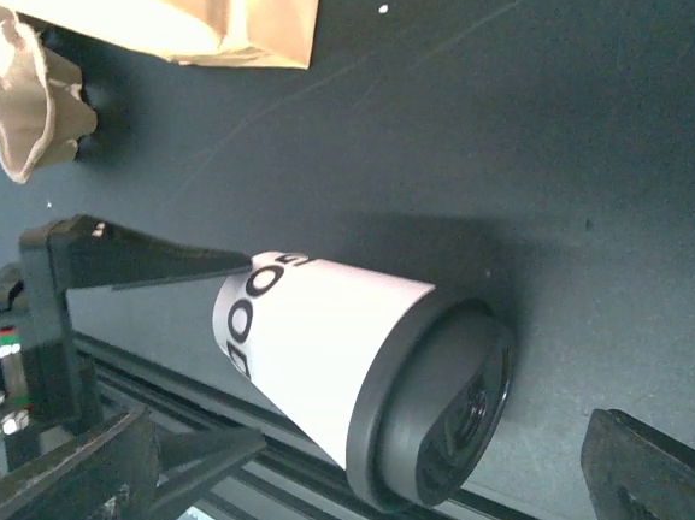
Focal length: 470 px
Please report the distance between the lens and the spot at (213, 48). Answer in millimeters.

229

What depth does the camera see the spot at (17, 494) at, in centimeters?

6.1

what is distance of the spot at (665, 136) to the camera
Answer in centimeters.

16.9

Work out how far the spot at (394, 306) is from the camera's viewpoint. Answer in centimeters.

15.9

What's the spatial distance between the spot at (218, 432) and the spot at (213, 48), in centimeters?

19.1

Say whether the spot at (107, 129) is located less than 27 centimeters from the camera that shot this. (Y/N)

N

